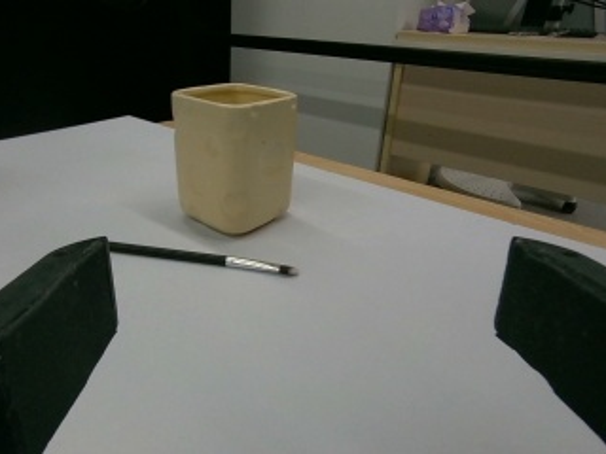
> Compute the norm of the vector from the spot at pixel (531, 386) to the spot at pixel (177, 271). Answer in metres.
Roughly 0.225 metres in a straight line.
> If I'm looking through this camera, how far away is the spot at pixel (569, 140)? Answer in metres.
Roughly 1.245 metres from the viewpoint.
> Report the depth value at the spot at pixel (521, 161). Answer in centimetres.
About 133.3 centimetres from the camera.
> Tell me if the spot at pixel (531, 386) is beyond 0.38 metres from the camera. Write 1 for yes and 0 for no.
0
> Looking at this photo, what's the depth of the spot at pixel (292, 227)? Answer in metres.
That's 0.361 metres.
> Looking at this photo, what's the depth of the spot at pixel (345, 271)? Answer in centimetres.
I'd estimate 30.7 centimetres.
